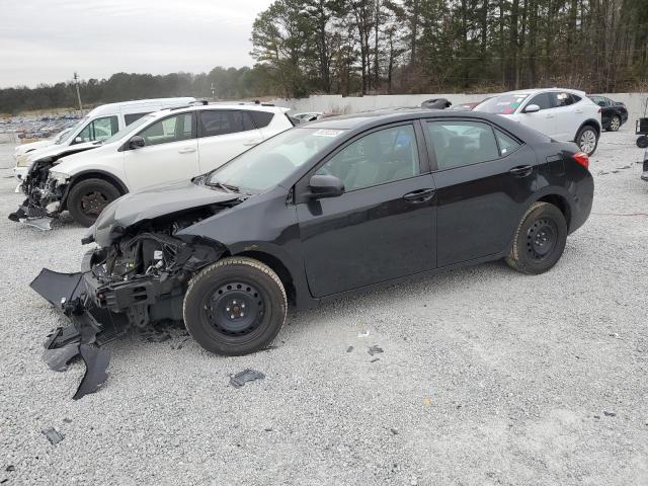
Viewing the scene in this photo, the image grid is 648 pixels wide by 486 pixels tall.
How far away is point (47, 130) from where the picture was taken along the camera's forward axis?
35688 millimetres

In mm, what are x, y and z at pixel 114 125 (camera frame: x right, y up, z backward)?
(-4608, 2599, -11688)

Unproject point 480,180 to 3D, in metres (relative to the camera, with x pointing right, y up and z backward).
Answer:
(1.34, 0.53, -4.53)

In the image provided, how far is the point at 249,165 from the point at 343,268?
4.52 feet

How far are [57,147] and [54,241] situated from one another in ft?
10.1

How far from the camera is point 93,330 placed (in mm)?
3832

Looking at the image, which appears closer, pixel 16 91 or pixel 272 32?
pixel 272 32

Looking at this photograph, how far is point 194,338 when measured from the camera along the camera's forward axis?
12.3ft

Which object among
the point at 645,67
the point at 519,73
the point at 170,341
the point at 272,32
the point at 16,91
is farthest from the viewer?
the point at 16,91

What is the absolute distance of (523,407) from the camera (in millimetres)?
3090

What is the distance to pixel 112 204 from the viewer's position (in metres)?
4.58

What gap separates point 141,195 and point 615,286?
4251 millimetres

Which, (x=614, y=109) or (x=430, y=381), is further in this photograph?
(x=614, y=109)

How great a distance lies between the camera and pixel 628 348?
145 inches

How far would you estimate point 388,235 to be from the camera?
415 centimetres

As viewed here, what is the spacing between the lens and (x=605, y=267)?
527cm

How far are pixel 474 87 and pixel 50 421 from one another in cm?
4441

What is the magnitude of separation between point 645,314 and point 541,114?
8.91m

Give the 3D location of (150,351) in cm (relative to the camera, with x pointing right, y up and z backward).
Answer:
(-130, -81, -396)

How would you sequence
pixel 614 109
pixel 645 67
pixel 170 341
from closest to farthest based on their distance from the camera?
pixel 170 341
pixel 614 109
pixel 645 67

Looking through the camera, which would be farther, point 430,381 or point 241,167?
point 241,167

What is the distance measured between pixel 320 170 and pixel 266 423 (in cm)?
189

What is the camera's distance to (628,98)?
1135 inches
